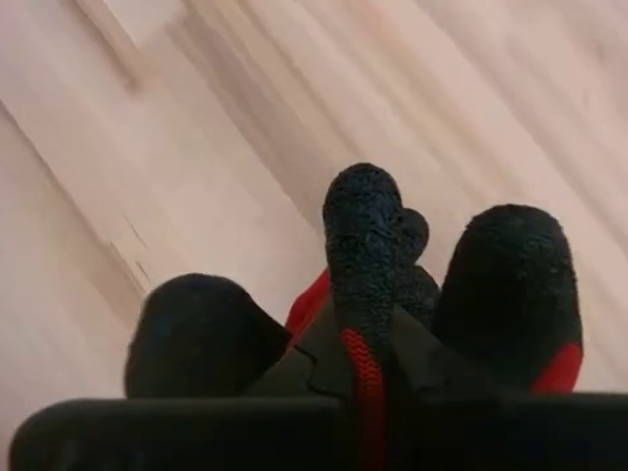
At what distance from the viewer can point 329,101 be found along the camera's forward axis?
0.268 meters

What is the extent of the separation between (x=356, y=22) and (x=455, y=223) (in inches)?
5.59

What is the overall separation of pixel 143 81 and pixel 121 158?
0.052m

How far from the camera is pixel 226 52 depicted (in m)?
0.273

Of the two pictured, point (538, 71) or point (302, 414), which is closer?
point (302, 414)

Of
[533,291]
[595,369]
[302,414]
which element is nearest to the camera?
[302,414]

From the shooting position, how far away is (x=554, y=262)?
0.288ft

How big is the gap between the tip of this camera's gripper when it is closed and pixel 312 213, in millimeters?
159

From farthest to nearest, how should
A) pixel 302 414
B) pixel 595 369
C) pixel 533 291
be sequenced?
1. pixel 595 369
2. pixel 533 291
3. pixel 302 414

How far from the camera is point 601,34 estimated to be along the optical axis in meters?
0.265

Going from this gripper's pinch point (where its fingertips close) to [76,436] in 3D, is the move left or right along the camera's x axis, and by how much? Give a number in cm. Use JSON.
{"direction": "left", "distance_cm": 3.0}

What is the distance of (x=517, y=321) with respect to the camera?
3.44 inches

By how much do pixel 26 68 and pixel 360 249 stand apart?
0.297m

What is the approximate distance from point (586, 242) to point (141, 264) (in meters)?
0.277

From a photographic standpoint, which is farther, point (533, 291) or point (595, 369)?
point (595, 369)

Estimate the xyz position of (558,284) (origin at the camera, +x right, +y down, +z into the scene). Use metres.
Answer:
(0.051, 0.010, 0.088)

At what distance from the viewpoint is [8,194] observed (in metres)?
0.273

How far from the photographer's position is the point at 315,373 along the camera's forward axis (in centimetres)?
6.4

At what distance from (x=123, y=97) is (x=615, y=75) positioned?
31.2 centimetres

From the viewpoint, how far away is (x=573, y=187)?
10.24 inches

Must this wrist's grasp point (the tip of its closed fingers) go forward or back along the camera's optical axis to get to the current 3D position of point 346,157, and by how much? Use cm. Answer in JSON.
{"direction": "forward", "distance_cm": 15.7}

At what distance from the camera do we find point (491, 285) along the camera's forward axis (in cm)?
9.0

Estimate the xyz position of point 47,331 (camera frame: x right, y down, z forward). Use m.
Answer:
(-0.169, 0.061, 0.267)

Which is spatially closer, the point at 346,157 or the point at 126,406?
the point at 126,406

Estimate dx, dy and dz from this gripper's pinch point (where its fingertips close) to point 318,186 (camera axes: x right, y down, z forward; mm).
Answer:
(-8, -50, 156)

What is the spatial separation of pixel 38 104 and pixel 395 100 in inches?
9.13

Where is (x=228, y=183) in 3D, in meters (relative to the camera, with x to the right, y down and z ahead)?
(-0.054, -0.033, 0.268)
